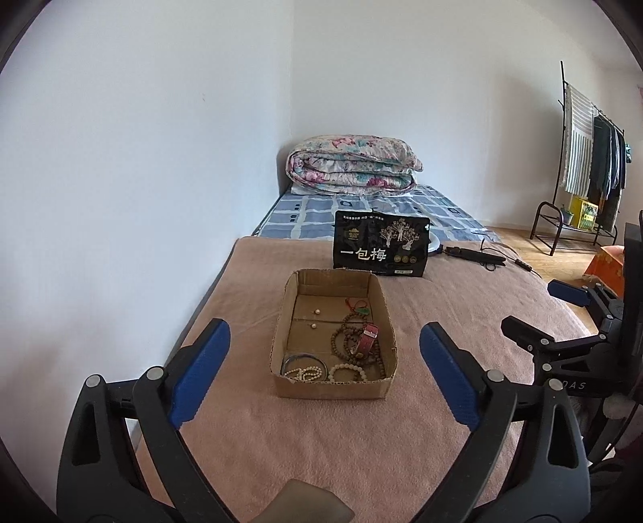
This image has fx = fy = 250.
1. Find the distance between the spot at pixel x=158, y=165 and the camera. Use m.
0.331
2. From this vantage point, how far off is the cardboard box located at x=334, y=336? Use m.
0.421
3. The spot at pixel x=326, y=40 closer than the spot at pixel x=291, y=213? Answer yes or no.
no
4. which is deeper the spot at pixel x=378, y=142 or the spot at pixel x=368, y=397
spot at pixel x=378, y=142
5. How far does the spot at pixel x=322, y=160 lie from the point of view of this shot? Use m.
1.230
